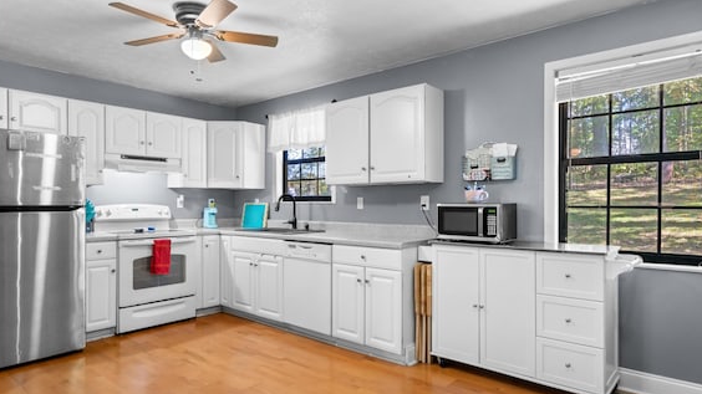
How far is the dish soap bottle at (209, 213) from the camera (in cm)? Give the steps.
Edge pixels: (209, 198), (210, 228)
Real size: about 36.2 cm
Apparent size = sqrt((210 - 209)^2 + (228 - 198)^2) = 30 px
Focal length: about 450 px
Distance = focal length * real size / apparent size = 450 * 36.2 / 30 = 543.0 cm
